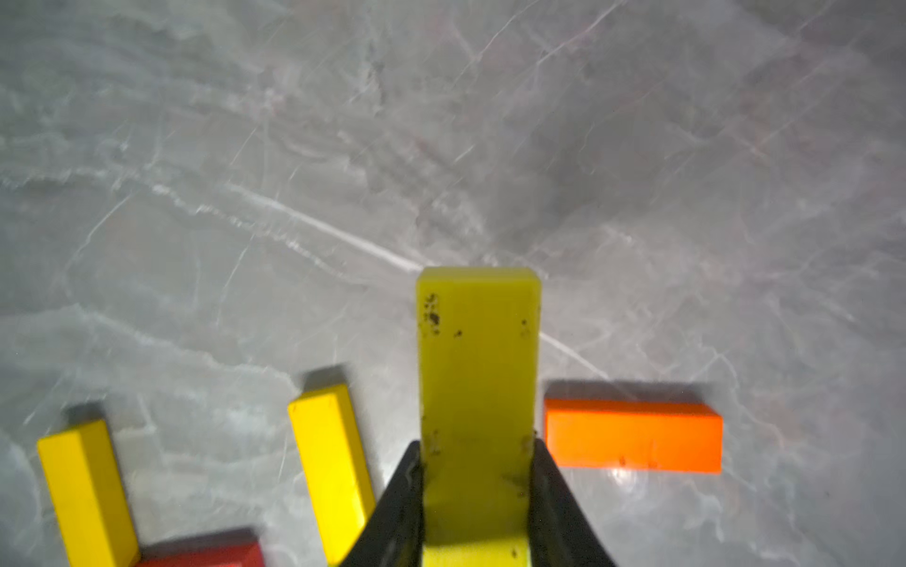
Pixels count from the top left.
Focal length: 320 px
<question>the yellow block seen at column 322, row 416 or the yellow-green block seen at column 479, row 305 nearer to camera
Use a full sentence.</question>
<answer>Between the yellow block seen at column 322, row 416 and the yellow-green block seen at column 479, row 305, the one closer to the camera is the yellow-green block.</answer>
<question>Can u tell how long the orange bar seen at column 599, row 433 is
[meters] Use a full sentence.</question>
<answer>In real life, the orange bar seen at column 599, row 433 is about 0.088 meters long.</answer>
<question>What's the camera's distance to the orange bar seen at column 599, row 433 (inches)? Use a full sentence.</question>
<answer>The estimated depth of the orange bar seen at column 599, row 433 from the camera is 6.7 inches.</answer>
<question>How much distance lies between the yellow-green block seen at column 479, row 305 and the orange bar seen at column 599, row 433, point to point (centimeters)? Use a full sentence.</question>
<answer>The distance from the yellow-green block seen at column 479, row 305 to the orange bar seen at column 599, row 433 is 14.1 centimeters.</answer>
